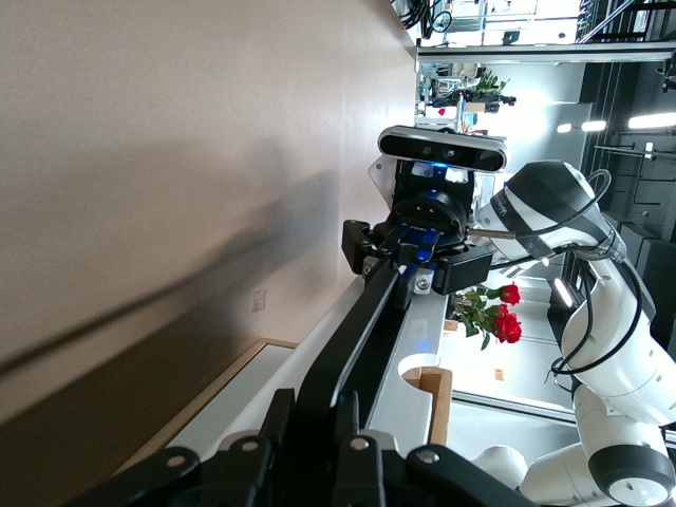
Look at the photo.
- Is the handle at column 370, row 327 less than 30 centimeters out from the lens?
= yes
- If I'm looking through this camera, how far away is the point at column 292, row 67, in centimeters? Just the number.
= 45
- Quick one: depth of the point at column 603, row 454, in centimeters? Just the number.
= 53
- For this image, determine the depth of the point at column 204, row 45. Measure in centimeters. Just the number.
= 31
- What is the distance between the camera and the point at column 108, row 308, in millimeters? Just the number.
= 249
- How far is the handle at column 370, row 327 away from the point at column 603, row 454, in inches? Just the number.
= 21
